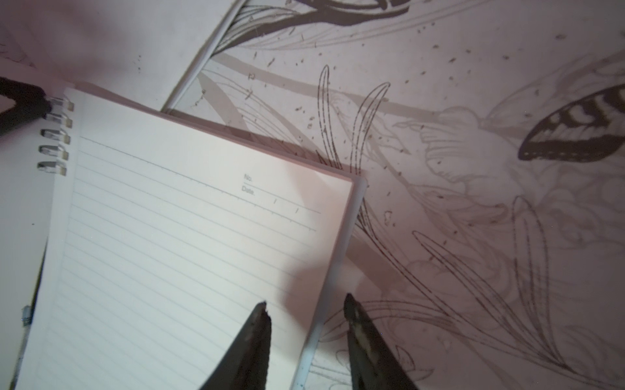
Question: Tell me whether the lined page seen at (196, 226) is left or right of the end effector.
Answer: It's left for the lined page seen at (196, 226).

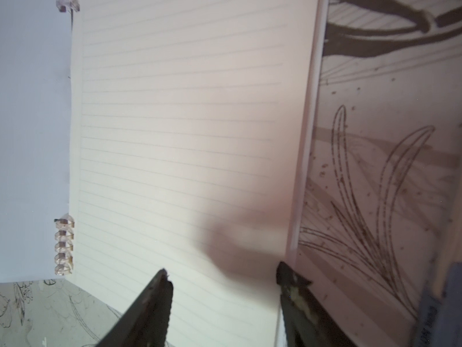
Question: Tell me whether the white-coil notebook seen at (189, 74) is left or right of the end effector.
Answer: It's left for the white-coil notebook seen at (189, 74).

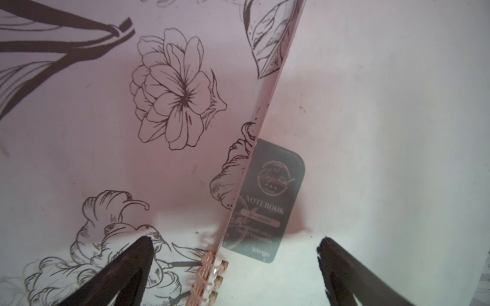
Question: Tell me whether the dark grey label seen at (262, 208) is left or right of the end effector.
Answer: It's right for the dark grey label seen at (262, 208).

